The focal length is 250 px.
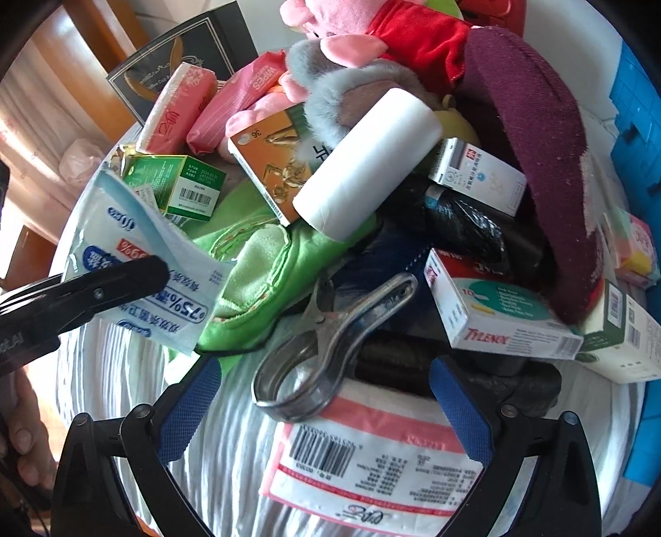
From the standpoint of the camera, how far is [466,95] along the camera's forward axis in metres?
0.136

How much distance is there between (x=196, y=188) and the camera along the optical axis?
0.650ft

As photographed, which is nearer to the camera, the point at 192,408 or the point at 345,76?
the point at 192,408

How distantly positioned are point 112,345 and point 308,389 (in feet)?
0.851

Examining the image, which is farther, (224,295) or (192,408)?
(224,295)

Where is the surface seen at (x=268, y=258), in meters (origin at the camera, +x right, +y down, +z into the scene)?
(-0.043, -0.018, 0.186)

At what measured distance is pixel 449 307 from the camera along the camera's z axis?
0.377 feet

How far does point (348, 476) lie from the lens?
0.329 ft

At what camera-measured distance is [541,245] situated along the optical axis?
4.40 inches

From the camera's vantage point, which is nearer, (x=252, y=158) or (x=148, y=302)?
(x=148, y=302)

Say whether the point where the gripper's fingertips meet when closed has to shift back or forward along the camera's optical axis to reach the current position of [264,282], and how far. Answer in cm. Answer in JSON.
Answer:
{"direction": "forward", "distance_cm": 4.8}

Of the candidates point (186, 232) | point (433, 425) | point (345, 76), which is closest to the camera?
point (433, 425)

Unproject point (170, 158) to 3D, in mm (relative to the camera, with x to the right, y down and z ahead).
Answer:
(-144, -116, 184)

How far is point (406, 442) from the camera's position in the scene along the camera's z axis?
0.334 feet

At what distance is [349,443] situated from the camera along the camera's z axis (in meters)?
0.106

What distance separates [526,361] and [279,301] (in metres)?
0.166

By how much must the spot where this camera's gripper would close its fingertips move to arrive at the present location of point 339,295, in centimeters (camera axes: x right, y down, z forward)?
(0.9, -2.7, 5.7)

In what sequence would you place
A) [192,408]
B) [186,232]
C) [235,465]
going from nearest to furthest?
[192,408] < [235,465] < [186,232]

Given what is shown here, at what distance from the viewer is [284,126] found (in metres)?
0.171

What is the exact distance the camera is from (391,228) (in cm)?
18.8

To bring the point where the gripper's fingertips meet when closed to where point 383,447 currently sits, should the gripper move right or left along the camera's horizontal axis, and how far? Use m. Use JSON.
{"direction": "right", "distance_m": 0.027}

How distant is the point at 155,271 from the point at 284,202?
0.105 m

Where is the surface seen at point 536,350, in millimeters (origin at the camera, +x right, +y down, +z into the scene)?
(115, 37, 100)

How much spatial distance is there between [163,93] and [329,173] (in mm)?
243

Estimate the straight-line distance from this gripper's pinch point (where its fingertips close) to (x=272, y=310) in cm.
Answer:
5.6

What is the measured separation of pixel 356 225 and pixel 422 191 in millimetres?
52

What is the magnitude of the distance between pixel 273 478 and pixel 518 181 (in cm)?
22.8
